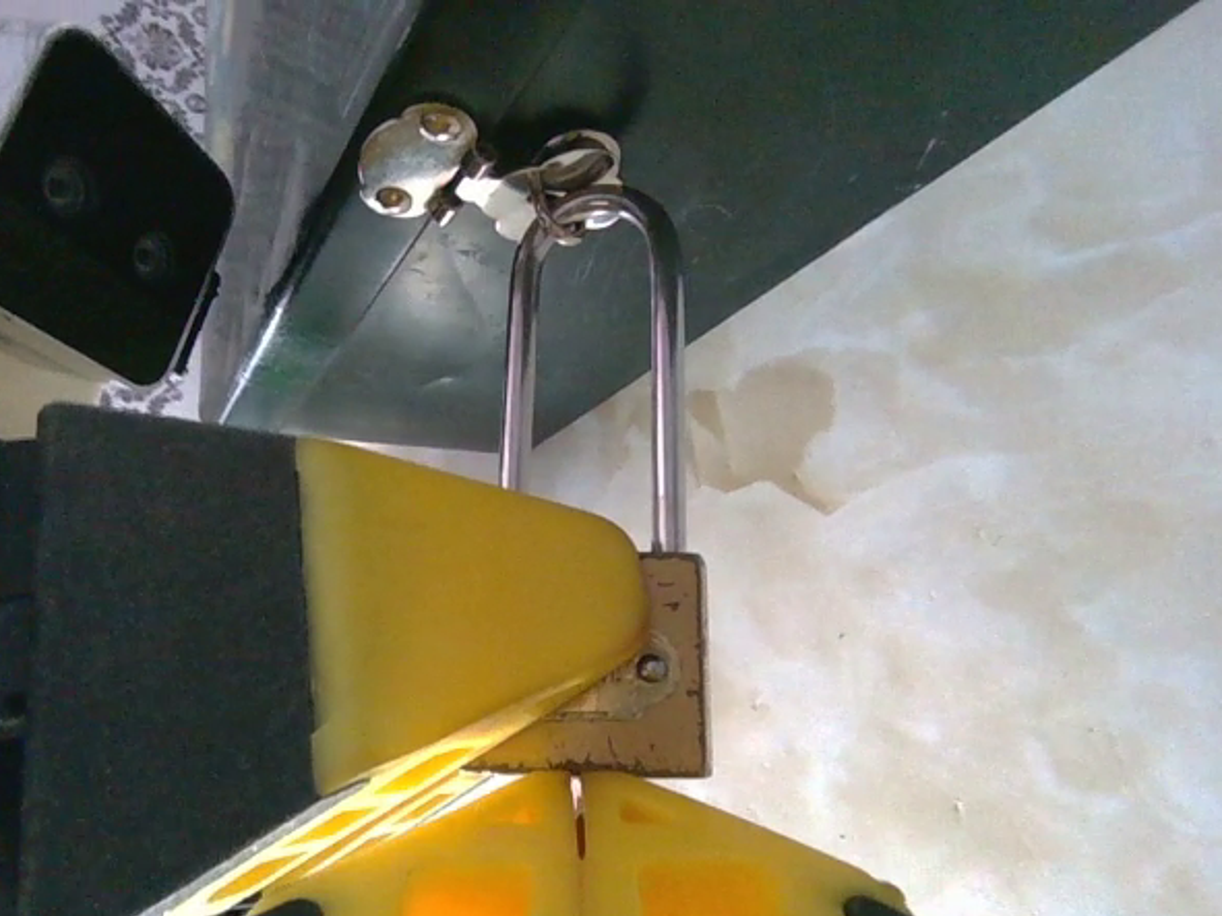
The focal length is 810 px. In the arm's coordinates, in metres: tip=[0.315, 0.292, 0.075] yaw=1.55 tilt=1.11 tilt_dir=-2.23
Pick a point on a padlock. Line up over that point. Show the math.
Padlock: pixel (639, 722)
Going straight down, the gripper lands at: (585, 803)
Offset right in the image ≈ 0.006 m
Offset up in the image ≈ 0.010 m
Image right, in the arm's axes = (cos(yaw), sin(yaw)) = (cos(1.55), sin(1.55)) = (0.021, 1.000)
Image up, in the arm's axes = (-sin(yaw), cos(yaw)) = (-1.000, 0.021)
Move = offset right · image right + offset up · image up = 0.006 · (0.021, 1.000) + 0.010 · (-1.000, 0.021) = (-0.010, 0.006) m
Goal = tip + move = (0.315, 0.292) + (-0.010, 0.006) = (0.305, 0.298) m
Distance to move = √((-0.010)² + 0.006²) = 0.012 m
Lined up to begin with (within 0.02 m)? 0.012 < 0.02, so yes
